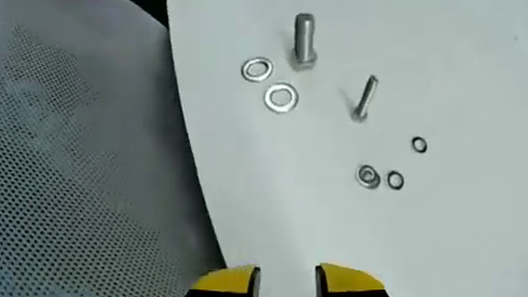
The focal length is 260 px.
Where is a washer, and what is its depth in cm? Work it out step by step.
Location: (283, 87)
Opposite edges: (265, 97), (298, 97)
Apparent size = 298 - 265 = 33 px
Physical size ~ 3.5 cm
Distance = focal length * physical size / apparent size = 260 * 3.5 / 33 = 27.6 cm
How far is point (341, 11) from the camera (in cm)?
32.3
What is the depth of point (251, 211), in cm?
22.6
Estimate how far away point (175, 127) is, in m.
0.300
